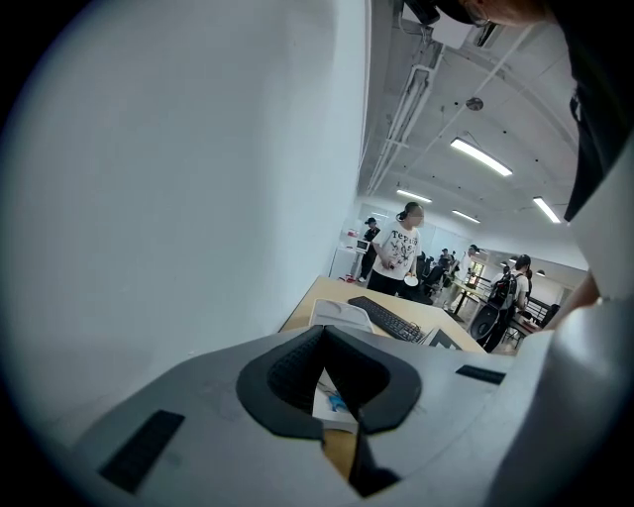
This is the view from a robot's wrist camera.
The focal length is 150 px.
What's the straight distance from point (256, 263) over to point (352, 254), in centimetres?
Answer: 193.8 centimetres
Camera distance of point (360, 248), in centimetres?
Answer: 328.5 centimetres
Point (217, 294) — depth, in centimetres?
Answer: 15.9 centimetres
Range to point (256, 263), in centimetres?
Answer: 23.4 centimetres
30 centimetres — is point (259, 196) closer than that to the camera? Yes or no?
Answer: Yes
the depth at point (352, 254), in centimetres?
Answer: 208.8 centimetres
